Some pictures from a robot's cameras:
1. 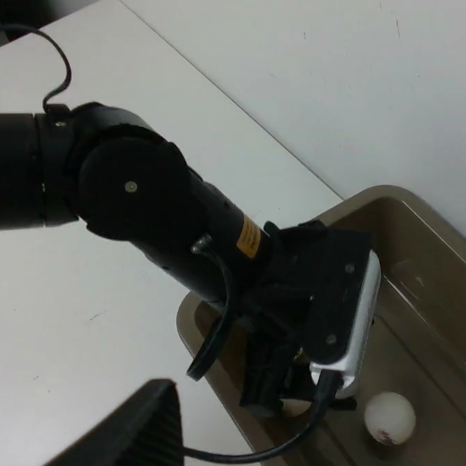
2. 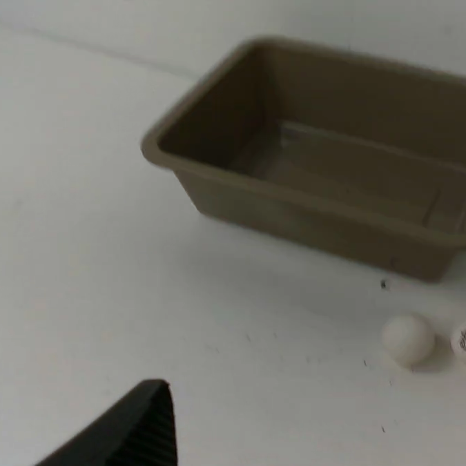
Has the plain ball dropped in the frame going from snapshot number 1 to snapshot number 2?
no
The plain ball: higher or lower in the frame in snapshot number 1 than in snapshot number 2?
lower
